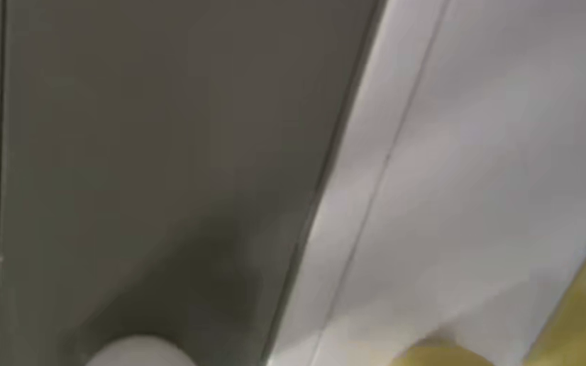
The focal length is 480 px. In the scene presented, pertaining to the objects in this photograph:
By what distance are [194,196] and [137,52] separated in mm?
26

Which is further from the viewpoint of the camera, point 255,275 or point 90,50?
point 255,275

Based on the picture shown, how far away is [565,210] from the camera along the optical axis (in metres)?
0.125

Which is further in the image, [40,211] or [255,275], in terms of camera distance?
[255,275]

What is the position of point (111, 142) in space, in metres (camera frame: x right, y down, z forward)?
(-0.030, -0.006, 0.073)

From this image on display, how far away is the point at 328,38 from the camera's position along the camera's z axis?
8.1 cm

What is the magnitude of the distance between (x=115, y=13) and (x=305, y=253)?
5.8cm

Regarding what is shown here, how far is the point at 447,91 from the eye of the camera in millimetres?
94

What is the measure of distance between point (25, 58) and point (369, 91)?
58 millimetres

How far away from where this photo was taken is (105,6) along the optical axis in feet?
0.211

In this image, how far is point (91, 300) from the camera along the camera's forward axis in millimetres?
82

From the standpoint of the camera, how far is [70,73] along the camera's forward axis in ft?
0.217

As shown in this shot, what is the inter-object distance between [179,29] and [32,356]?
0.063 m

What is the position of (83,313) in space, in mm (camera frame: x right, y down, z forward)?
(-39, 23, 83)

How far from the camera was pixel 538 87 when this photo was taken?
0.333ft

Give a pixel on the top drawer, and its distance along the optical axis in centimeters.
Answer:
(147, 106), 7.3 centimeters

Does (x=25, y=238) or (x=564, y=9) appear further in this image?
(x=564, y=9)

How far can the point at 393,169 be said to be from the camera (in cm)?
10.0
